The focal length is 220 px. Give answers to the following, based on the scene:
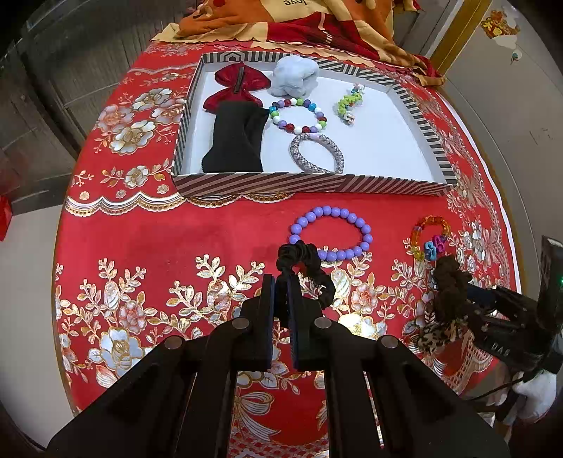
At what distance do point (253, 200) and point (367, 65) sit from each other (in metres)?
0.433

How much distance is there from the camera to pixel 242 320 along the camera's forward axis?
8.0cm

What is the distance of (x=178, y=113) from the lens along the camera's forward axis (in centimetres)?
22.1

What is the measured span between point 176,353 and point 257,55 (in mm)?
348

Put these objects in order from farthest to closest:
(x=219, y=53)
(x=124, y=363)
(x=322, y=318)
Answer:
1. (x=219, y=53)
2. (x=124, y=363)
3. (x=322, y=318)

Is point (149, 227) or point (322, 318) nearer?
point (322, 318)

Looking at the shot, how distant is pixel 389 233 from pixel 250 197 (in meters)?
0.147

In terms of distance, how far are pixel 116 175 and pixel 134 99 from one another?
142 millimetres

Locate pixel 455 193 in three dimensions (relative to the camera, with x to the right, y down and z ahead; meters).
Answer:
(0.280, -0.058, 0.256)

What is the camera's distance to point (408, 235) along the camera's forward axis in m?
0.212

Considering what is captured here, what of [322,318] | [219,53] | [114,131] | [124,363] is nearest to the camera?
[322,318]

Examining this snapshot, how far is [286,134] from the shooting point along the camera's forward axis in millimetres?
226

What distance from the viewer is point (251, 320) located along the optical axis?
82mm

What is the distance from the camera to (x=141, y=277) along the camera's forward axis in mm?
157

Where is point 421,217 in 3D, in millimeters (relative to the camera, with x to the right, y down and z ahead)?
(175, -16, 224)

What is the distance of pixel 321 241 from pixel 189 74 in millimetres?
316

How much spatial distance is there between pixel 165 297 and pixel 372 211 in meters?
0.214

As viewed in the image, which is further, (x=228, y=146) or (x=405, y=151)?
(x=405, y=151)

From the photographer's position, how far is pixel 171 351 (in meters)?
0.061

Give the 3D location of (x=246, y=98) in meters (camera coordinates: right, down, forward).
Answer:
(-0.038, -0.158, 0.223)

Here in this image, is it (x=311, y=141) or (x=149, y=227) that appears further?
(x=311, y=141)

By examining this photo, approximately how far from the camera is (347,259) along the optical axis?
0.190 m

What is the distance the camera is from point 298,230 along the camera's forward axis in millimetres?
182
